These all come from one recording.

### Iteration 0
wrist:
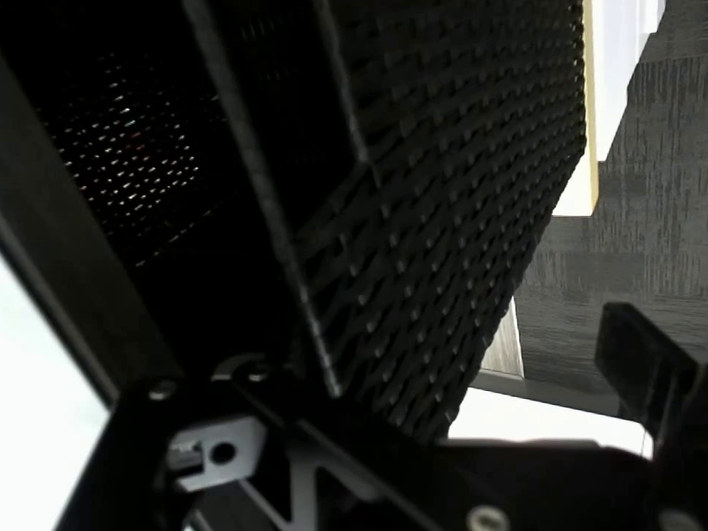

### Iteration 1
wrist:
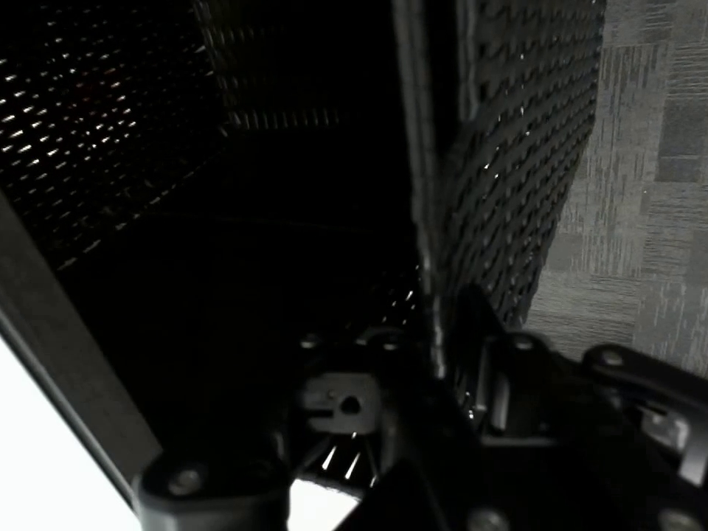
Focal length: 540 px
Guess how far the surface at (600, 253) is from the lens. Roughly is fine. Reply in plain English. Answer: Looks like 1486 millimeters.
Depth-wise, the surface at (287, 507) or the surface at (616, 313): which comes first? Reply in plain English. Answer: That's the surface at (287, 507).
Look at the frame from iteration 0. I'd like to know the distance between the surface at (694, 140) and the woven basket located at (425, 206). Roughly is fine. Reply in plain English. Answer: About 1280 millimeters apart.
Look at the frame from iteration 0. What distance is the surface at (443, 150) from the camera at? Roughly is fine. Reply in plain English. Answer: The camera is 194 millimeters from the surface at (443, 150).
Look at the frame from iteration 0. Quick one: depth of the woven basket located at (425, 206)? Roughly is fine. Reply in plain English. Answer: Somewhere near 186 millimeters.
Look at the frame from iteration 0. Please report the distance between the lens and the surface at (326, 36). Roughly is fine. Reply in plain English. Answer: I'd say 135 millimeters.
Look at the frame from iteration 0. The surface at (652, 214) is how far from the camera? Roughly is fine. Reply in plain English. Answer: About 1344 millimeters from the camera.
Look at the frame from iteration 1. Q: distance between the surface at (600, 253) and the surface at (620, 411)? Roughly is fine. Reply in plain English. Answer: Somewhere around 1517 millimeters.
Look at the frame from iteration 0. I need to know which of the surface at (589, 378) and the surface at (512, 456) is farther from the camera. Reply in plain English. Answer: The surface at (589, 378).
